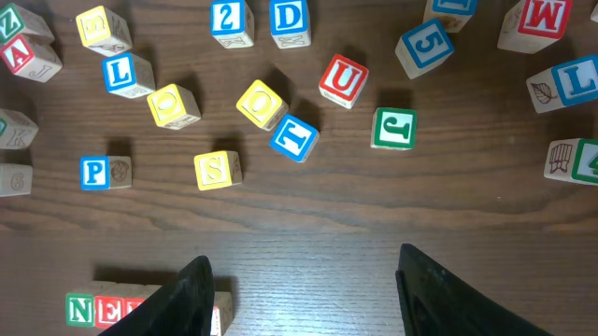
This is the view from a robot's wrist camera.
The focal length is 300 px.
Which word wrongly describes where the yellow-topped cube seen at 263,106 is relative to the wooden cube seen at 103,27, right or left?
left
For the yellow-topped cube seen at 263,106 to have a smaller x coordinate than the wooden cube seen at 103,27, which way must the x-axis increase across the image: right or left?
left
